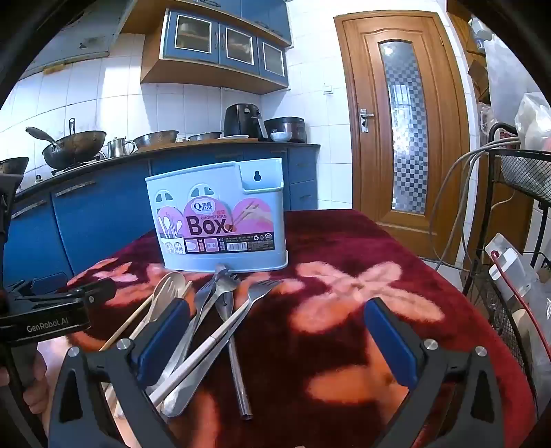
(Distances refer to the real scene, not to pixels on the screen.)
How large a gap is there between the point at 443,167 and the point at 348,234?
124.6cm

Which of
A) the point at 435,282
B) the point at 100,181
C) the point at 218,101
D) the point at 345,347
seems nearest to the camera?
the point at 345,347

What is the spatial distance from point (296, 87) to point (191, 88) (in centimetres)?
83.7

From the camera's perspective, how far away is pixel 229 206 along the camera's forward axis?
0.25 metres

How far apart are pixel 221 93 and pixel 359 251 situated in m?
1.59

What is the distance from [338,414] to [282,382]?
4.3 centimetres

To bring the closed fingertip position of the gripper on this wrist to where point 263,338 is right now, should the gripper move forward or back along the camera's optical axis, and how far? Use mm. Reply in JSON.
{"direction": "forward", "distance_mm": 25}

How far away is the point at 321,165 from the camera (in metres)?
1.56

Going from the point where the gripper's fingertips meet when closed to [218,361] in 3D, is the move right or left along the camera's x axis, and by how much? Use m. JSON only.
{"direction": "left", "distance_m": 0.044}

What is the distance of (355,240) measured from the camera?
34.3cm

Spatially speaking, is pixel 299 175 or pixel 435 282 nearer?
pixel 435 282

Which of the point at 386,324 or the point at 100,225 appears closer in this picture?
the point at 386,324

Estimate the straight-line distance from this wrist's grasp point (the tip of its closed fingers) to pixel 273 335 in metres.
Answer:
0.05

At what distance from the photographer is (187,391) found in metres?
0.10

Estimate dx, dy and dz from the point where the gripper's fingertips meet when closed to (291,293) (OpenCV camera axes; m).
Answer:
(0.015, 0.019, 0.084)

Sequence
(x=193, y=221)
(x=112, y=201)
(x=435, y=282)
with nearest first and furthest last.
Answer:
(x=435, y=282), (x=193, y=221), (x=112, y=201)

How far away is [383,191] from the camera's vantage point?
1.34 meters

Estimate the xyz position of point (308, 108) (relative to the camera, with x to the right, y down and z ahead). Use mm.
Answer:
(256, -1031, 1428)

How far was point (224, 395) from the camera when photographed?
0.344 ft

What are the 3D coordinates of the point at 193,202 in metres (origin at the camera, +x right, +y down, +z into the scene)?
(-0.101, -0.045, 0.241)

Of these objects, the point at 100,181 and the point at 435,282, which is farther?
the point at 100,181

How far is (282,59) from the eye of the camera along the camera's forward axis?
4.222 feet

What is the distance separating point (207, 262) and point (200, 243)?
0.03 metres

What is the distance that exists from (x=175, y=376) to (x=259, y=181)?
260 millimetres

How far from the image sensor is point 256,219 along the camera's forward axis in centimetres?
25.6

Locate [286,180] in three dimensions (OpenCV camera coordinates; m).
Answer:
(0.063, -0.369, 1.287)

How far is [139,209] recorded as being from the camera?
0.62m
